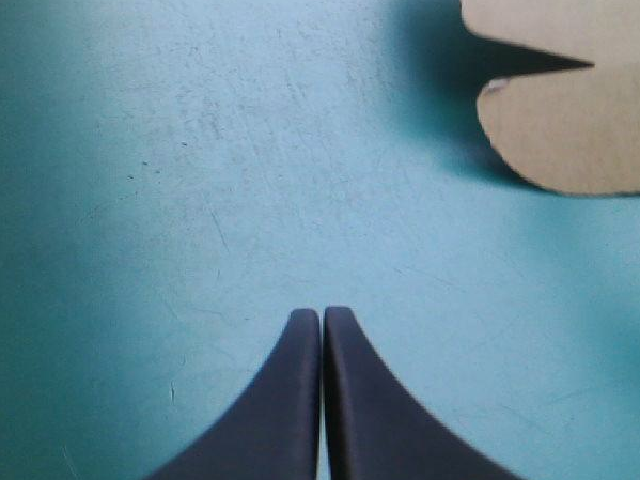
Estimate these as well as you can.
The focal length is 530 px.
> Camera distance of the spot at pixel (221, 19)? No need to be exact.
I'd estimate 42 cm.
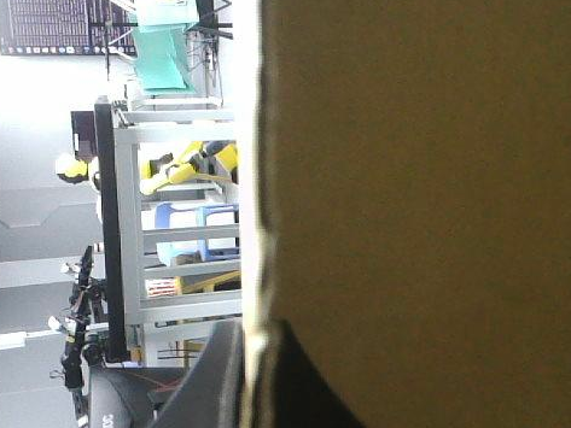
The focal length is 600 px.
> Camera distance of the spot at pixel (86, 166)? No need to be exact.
I'd estimate 309 cm.
